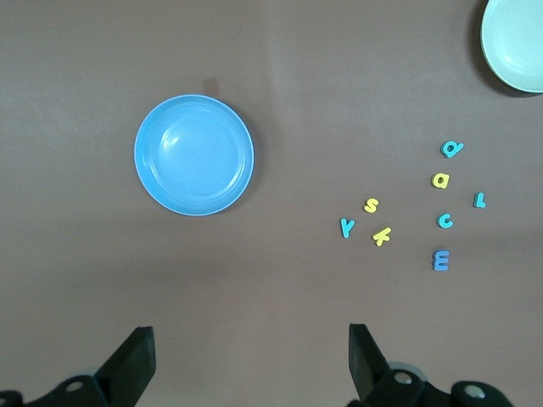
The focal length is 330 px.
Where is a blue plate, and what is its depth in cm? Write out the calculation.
Position in the image: (193, 148)
Edges: (134, 155), (253, 155)
Apparent size = 253 - 134 = 119 px
Real size ~ 19.6 cm
Depth = focal length * real size / apparent size = 330 * 19.6 / 119 = 54.4 cm
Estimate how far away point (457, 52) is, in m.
0.530
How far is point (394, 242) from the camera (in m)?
0.586
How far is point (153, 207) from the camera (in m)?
0.580
